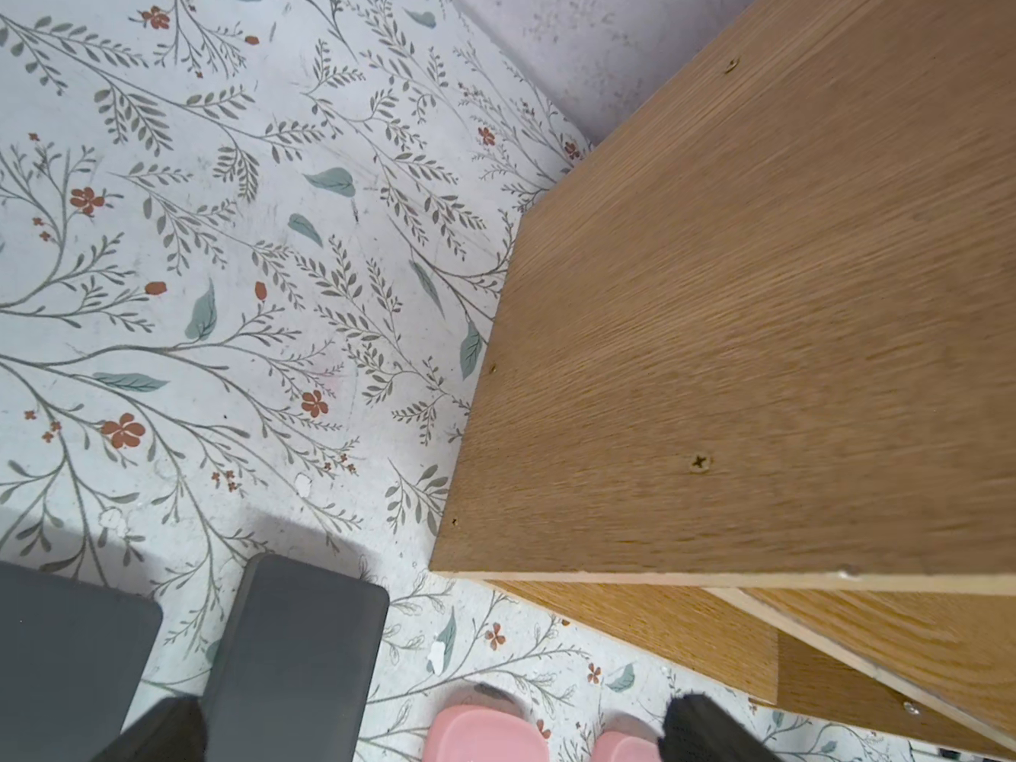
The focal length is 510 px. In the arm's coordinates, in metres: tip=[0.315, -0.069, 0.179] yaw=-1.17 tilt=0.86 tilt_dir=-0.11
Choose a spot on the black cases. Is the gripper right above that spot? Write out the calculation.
Black cases: pixel (289, 692)
Spot straight below the gripper: (277, 640)
Gap right in the image: about 0.007 m
Gap up in the image: about -0.019 m
Image right, in the arm's axes = (cos(yaw), sin(yaw)) = (cos(-1.17), sin(-1.17)) = (0.390, -0.921)
Image up, in the arm's axes = (-sin(yaw), cos(yaw)) = (0.921, 0.390)
Move = gap right * image right + gap up * image up = 0.007 * (0.390, -0.921) + (-0.019) * (0.921, 0.390) = (-0.015, -0.014) m
New position = tip + move = (0.315, -0.069) + (-0.015, -0.014) = (0.300, -0.083) m
Distance to move = sqrt((-0.015)^2 + (-0.014)^2) = 0.021 m
Lined up (within 0.02 m)? 0.021 >= 0.02, so no
